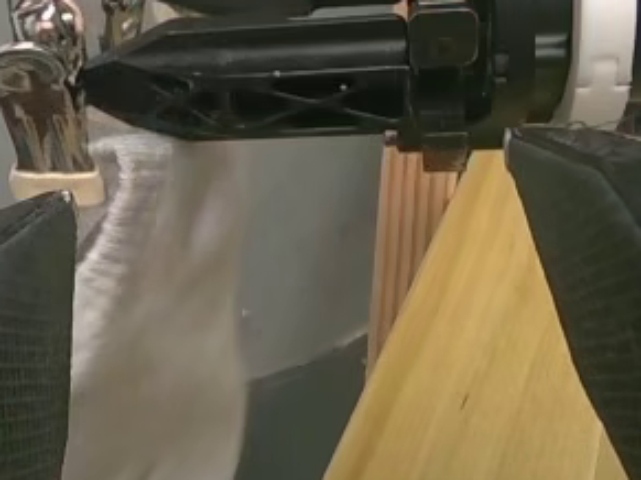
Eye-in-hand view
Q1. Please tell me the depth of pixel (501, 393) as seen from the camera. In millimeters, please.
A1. 384 millimeters

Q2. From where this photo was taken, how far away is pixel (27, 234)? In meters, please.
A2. 0.088 meters

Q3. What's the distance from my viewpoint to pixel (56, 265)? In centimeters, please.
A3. 9.6 centimeters

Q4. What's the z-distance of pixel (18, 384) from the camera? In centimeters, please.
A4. 7.8 centimeters

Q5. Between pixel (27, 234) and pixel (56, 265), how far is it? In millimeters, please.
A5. 9 millimeters

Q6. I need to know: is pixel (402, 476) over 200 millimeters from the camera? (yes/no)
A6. Yes

